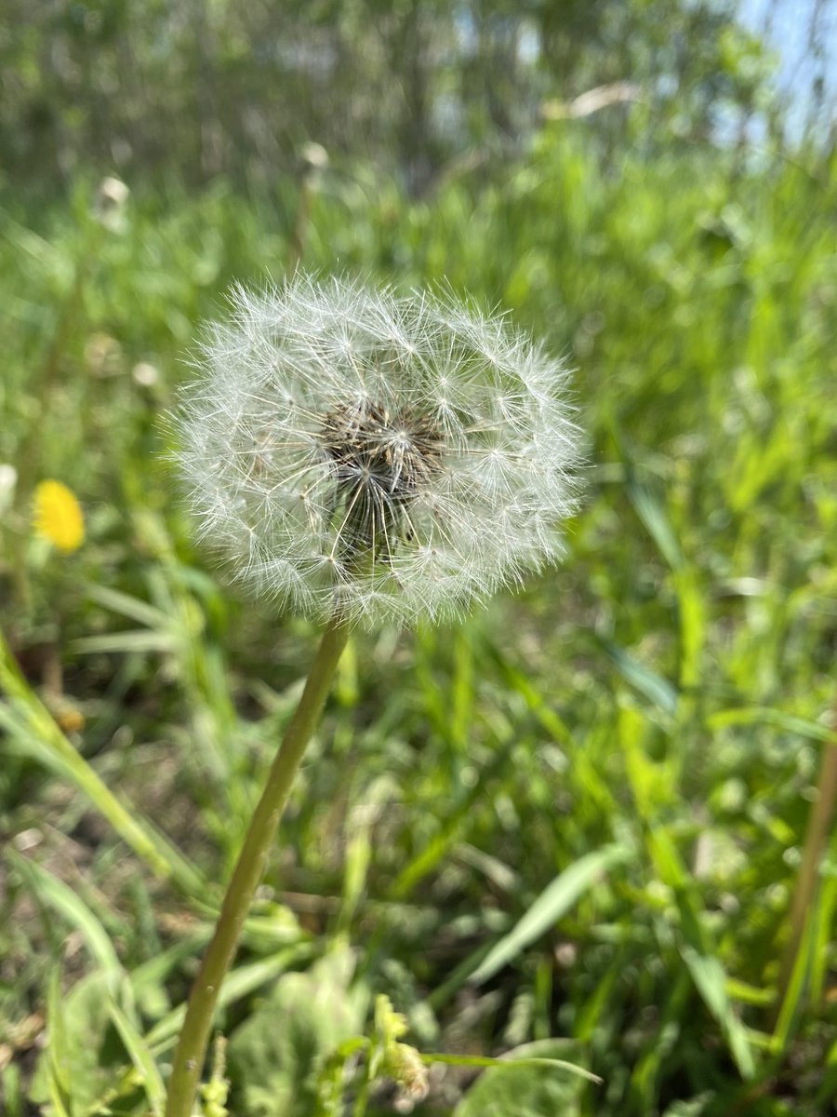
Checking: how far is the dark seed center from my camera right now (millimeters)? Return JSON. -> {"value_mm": 141}
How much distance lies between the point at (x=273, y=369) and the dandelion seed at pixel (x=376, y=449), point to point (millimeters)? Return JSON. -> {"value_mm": 24}
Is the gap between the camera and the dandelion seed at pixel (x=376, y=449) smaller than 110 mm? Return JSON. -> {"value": false}
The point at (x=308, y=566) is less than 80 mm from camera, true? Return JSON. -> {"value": false}
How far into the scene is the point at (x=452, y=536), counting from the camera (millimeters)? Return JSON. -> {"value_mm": 147}
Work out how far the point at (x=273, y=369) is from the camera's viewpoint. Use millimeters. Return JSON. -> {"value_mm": 157}
